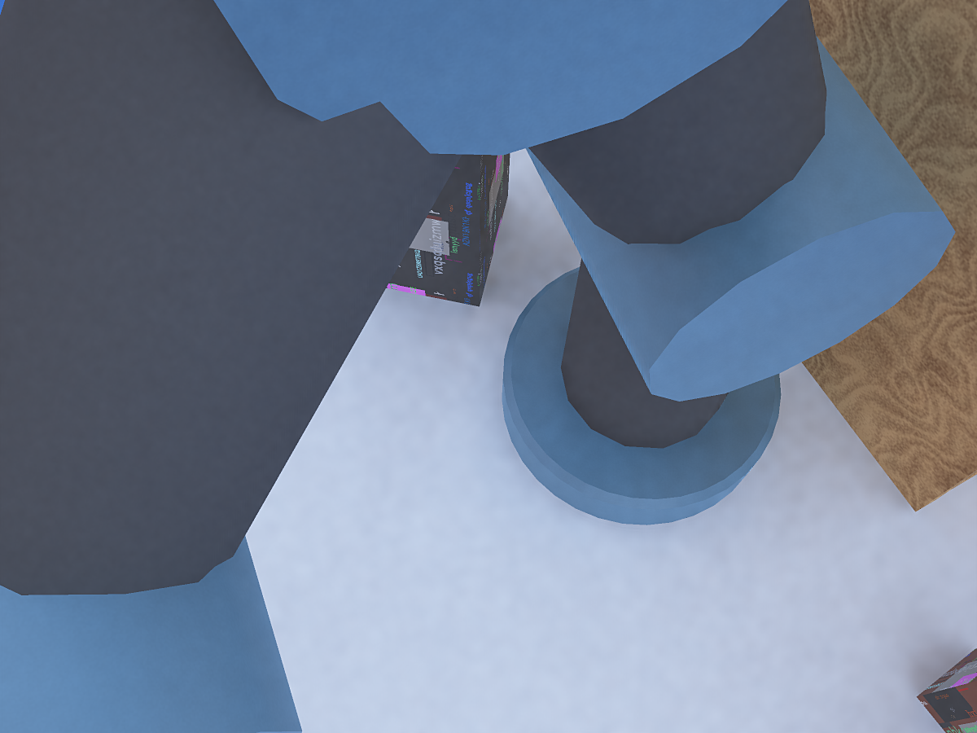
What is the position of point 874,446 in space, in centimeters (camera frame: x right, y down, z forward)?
(20.4, 4.2, 49.8)

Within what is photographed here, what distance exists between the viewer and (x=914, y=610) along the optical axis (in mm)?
468

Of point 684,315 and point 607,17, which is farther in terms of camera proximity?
point 684,315

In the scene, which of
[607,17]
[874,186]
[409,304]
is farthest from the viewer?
[409,304]

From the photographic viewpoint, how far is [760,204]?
273 millimetres

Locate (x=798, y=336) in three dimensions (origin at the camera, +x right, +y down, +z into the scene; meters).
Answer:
(0.110, -0.011, 0.334)

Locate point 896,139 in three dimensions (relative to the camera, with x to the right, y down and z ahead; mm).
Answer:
(166, -92, 383)

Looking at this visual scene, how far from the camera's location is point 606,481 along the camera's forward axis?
458 mm

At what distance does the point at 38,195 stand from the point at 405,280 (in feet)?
1.241

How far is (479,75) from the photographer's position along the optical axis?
152mm

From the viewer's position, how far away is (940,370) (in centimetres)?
42.2

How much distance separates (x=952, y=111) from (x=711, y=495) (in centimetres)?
20.3

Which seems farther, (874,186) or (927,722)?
(927,722)

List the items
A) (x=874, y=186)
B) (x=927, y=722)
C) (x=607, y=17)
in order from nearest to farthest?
(x=607, y=17), (x=874, y=186), (x=927, y=722)

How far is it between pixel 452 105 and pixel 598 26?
2.7 centimetres

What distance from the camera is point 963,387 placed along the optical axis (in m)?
0.413

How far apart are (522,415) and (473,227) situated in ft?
0.318

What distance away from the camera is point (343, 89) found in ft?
0.470

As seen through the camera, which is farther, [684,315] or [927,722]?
[927,722]

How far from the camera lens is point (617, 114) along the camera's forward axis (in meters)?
0.176

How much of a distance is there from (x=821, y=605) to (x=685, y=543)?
0.237 feet

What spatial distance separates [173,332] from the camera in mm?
161

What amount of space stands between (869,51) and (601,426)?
0.662ft
